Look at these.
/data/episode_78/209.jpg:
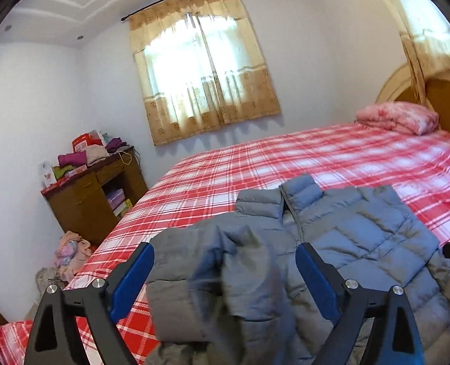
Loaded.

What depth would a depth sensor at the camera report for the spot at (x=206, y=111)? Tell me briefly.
I'd say 6.6 ft.
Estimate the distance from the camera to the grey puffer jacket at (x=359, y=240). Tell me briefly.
I'd estimate 0.7 ft.
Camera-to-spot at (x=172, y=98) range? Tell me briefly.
Its depth is about 6.5 ft.
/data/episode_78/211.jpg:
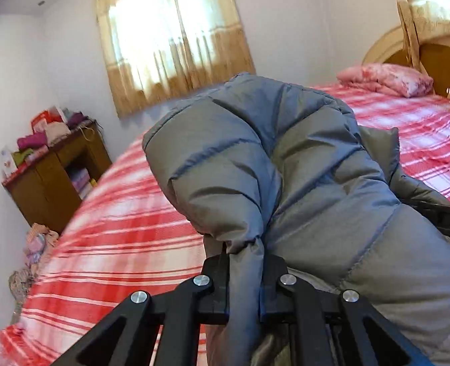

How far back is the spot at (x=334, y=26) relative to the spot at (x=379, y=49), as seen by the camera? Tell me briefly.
By about 1.5 ft.
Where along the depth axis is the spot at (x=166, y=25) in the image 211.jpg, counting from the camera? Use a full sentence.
The spot at (x=166, y=25) in the image 211.jpg sits about 5.2 ft away.
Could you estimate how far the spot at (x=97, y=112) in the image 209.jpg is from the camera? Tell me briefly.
Looks like 6.8 ft.
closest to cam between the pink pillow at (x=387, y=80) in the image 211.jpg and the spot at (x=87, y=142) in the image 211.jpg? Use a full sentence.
It looks like the pink pillow at (x=387, y=80) in the image 211.jpg is nearer.
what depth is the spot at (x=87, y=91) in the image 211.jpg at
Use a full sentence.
The spot at (x=87, y=91) in the image 211.jpg sits about 5.9 ft away.
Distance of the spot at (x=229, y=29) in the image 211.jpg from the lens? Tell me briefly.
Somewhere near 5.5 ft.
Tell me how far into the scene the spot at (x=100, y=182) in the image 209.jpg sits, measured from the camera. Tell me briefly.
Approximately 5.0 ft.
